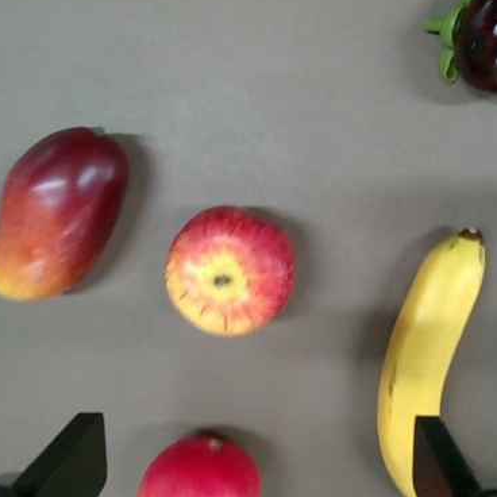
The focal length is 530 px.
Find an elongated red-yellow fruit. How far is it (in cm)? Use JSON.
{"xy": [64, 192], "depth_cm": 29.5}
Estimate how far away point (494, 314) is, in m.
0.334
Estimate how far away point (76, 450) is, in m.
0.130
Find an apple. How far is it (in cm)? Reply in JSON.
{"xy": [228, 273], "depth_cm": 28.2}
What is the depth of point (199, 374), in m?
0.359
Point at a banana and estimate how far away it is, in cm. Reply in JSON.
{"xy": [445, 288], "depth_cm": 29.8}
